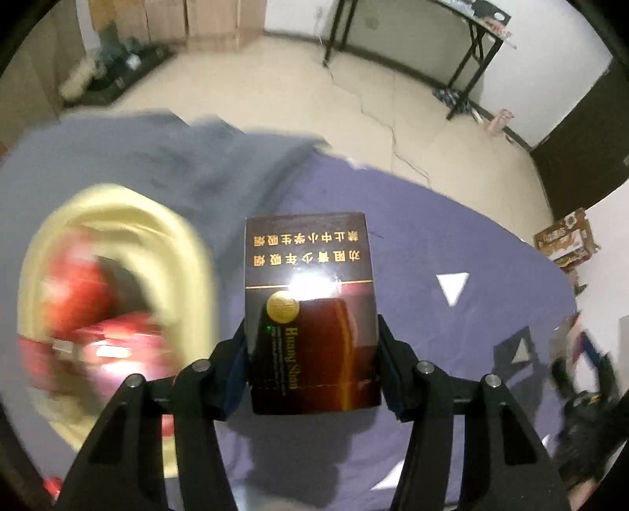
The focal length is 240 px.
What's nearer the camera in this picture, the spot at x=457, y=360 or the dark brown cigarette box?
The dark brown cigarette box.
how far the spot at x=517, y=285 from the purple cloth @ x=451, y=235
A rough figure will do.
143mm.
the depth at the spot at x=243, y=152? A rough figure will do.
222mm.
